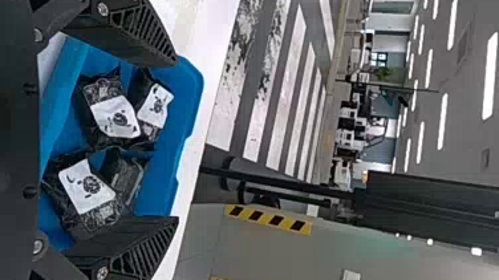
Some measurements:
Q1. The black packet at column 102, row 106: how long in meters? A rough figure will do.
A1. 0.10 m

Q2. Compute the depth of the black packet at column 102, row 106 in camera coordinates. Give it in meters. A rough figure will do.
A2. 0.38 m

